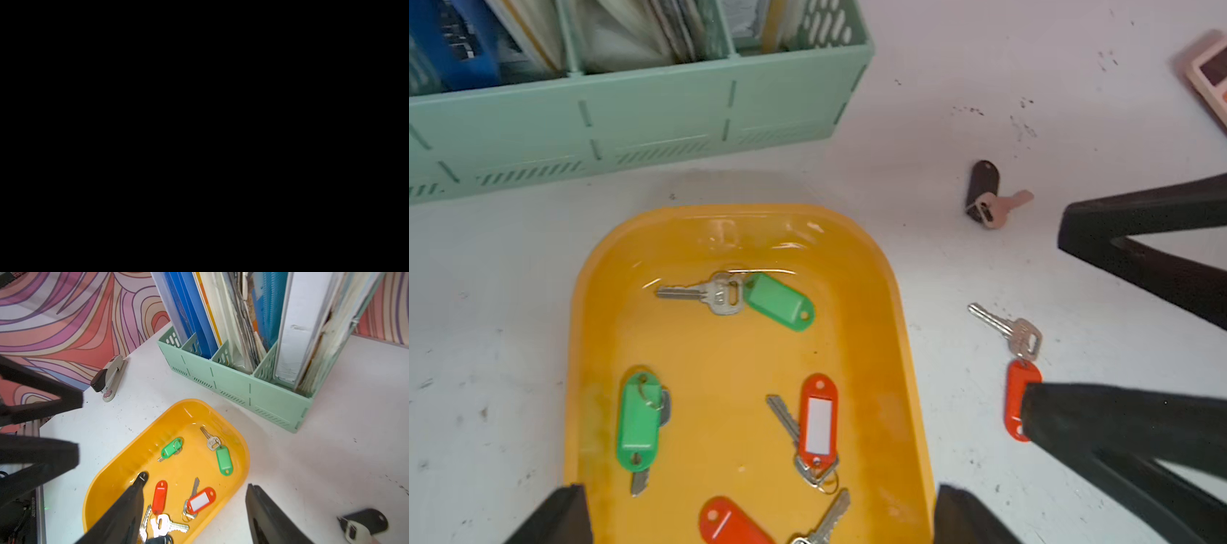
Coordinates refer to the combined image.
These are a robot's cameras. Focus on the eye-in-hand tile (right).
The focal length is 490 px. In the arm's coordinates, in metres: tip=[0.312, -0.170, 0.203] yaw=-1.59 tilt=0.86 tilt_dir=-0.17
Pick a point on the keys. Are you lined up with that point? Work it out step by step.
Keys: pixel (815, 421)
Spot straight below the gripper: (697, 475)
Error right in the image ≈ 0.067 m
Error up in the image ≈ 0.027 m
Image right, in the arm's axes = (cos(yaw), sin(yaw)) = (cos(-1.59), sin(-1.59)) = (-0.019, -1.000)
Image up, in the arm's axes = (-sin(yaw), cos(yaw)) = (1.000, -0.019)
Move = error right × image right + error up × image up = 0.067 × (-0.019, -1.000) + 0.027 × (1.000, -0.019) = (0.026, -0.068) m
New position = tip + move = (0.312, -0.170) + (0.026, -0.068) = (0.338, -0.238) m
Length of the move = √(0.026² + (-0.068)²) = 0.073 m
Lined up (within 0.02 m)? 0.073 ≥ 0.02, so no
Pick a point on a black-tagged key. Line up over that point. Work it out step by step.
Black-tagged key: pixel (981, 189)
Spot straight below the gripper: (697, 475)
Error right in the image ≈ 0.204 m
Error up in the image ≈ 0.182 m
Image right, in the arm's axes = (cos(yaw), sin(yaw)) = (cos(-1.59), sin(-1.59)) = (-0.019, -1.000)
Image up, in the arm's axes = (-sin(yaw), cos(yaw)) = (1.000, -0.019)
Move = error right × image right + error up × image up = 0.204 × (-0.019, -1.000) + 0.182 × (1.000, -0.019) = (0.178, -0.207) m
New position = tip + move = (0.312, -0.170) + (0.178, -0.207) = (0.490, -0.377) m
Length of the move = √(0.178² + (-0.207)²) = 0.273 m
Lined up before the move (within 0.02 m)? 0.273 ≥ 0.02, so no
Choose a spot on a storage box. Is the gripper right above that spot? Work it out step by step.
Storage box: pixel (737, 214)
Spot straight below the gripper: (697, 475)
Error right in the image ≈ 0.012 m
Error up in the image ≈ 0.121 m
Image right, in the arm's axes = (cos(yaw), sin(yaw)) = (cos(-1.59), sin(-1.59)) = (-0.019, -1.000)
Image up, in the arm's axes = (-sin(yaw), cos(yaw)) = (1.000, -0.019)
Move = error right × image right + error up × image up = 0.012 × (-0.019, -1.000) + 0.121 × (1.000, -0.019) = (0.121, -0.014) m
New position = tip + move = (0.312, -0.170) + (0.121, -0.014) = (0.433, -0.184) m
Length of the move = √(0.121² + (-0.014)²) = 0.122 m
Lined up (within 0.02 m)? 0.122 ≥ 0.02, so no
